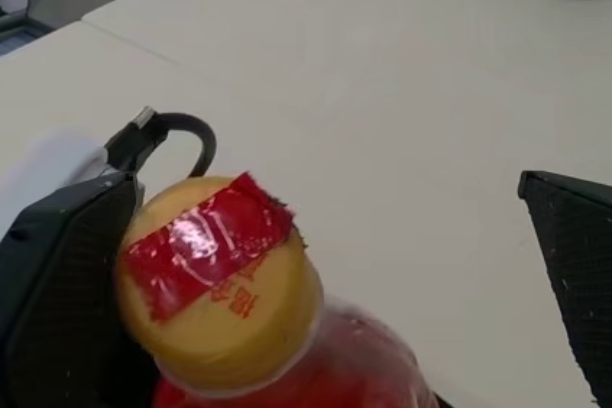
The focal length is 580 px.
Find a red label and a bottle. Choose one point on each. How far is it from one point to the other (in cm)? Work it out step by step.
Red label: pixel (238, 224), depth ≈ 8.4 cm
Bottle: pixel (285, 384), depth ≈ 9.0 cm
Offset in the image plane ≈ 2.7 cm
Depth offset = 9.0 − 8.4 = 0.6 cm
Total distance = √(offset in the image plane² + depth offset²) = √(2.7² + 0.6²) = 2.8 cm
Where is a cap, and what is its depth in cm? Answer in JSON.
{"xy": [235, 337], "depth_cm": 8.0}
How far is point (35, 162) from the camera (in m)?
0.139
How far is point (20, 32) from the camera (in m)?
1.047
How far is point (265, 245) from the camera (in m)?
0.085
